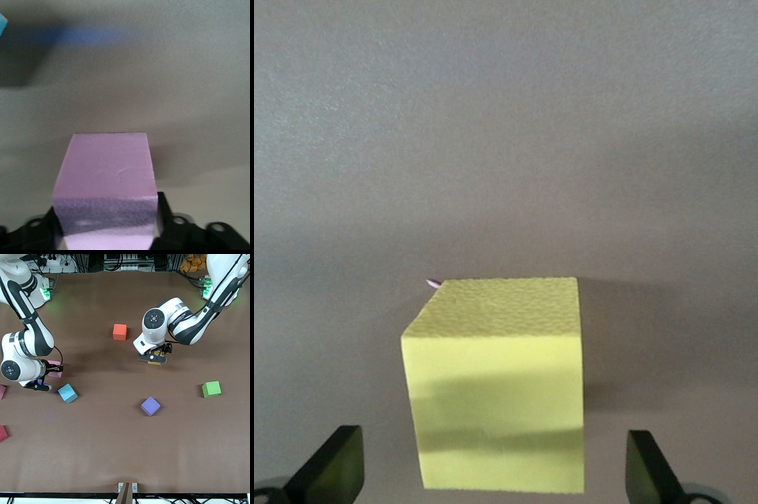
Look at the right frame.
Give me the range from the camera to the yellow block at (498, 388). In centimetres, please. about 14.6 cm
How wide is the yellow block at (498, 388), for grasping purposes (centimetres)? about 5.8 cm
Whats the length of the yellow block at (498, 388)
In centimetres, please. about 8.3 cm
